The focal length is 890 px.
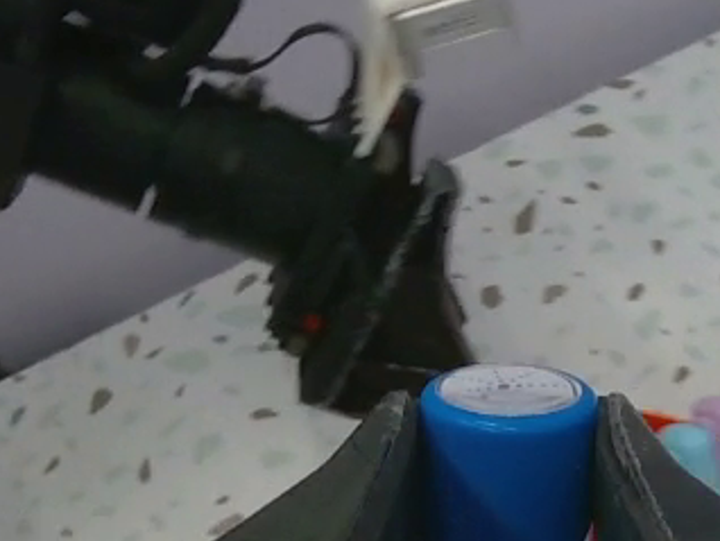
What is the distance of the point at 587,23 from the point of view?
0.648 metres

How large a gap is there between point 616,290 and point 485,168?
5.94 inches

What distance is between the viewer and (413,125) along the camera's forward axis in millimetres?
371

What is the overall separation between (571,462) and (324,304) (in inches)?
8.79

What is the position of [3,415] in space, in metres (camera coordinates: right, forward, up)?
(-0.227, 0.618, -0.095)

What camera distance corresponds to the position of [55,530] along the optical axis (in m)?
0.540

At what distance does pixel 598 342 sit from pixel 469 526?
1.297 ft

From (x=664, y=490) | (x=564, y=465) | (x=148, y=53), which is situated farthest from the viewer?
(x=148, y=53)

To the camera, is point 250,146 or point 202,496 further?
point 202,496

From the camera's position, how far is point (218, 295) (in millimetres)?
628

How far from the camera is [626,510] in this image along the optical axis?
93mm

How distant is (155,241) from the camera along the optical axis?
25.93 inches

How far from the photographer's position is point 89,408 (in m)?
0.597

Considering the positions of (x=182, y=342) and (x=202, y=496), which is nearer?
(x=202, y=496)

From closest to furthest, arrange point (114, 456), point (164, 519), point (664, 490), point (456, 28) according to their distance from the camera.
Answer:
point (664, 490) < point (456, 28) < point (164, 519) < point (114, 456)

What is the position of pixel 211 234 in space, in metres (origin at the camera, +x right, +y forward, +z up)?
(-0.053, 0.343, 0.013)

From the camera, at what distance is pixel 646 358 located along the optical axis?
0.479 meters

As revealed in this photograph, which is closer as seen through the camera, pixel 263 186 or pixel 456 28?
pixel 456 28

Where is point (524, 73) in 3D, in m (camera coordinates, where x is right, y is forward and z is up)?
(0.122, 0.657, 0.146)

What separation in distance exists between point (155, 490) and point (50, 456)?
8.5cm

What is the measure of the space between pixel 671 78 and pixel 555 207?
0.146 meters

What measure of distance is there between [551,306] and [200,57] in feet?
0.927

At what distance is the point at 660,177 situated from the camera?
56.6 centimetres
